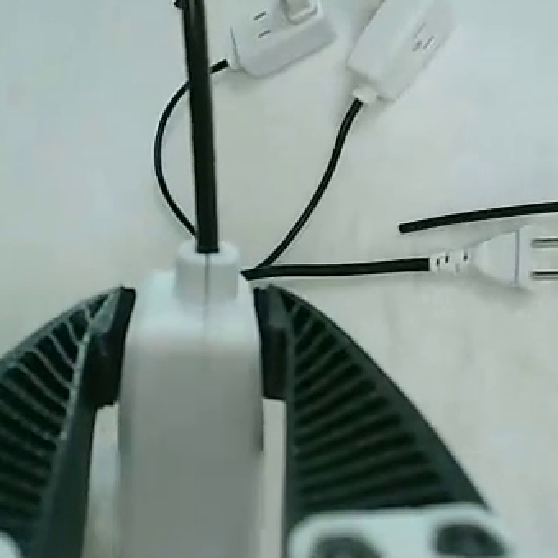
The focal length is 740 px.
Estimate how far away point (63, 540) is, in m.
0.088
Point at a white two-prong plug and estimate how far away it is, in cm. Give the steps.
Pixel: (507, 260)
Endpoints: (501, 285), (511, 232)
Size in pixels = √((511 - 501)² + (285 - 232)²) = 54 px
True size ≈ 2.2 cm
Depth = focal length · true size / size in pixels = 740 · 2.2 / 54 = 30.1 cm
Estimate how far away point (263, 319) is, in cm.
12.5
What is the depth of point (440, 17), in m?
0.334
